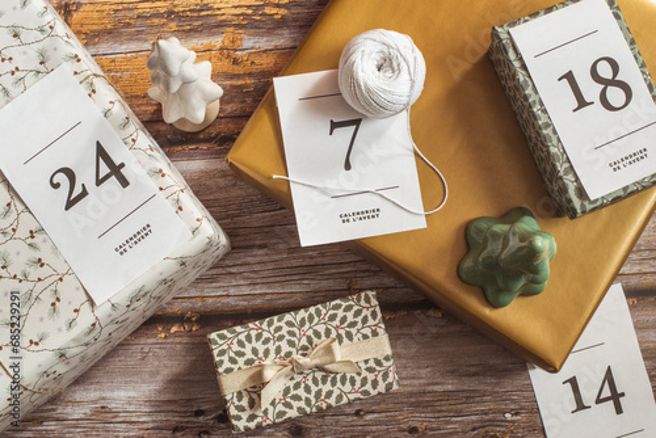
Relative to the camera, the green ceramic flower ornament @ (508, 256) sits at a depth of 0.437 m.
The distance from the camera to the white ceramic star ornament @ (183, 87) is 0.473 m.
The white paper tag @ (345, 163) has a depth from the camera of 0.466 m.
Looking through the camera, the beige ribbon bow @ (302, 363) is about 0.476 m away.
The distance between the lens and the small gift with leaf pattern @ (303, 361) is 0.477 m.
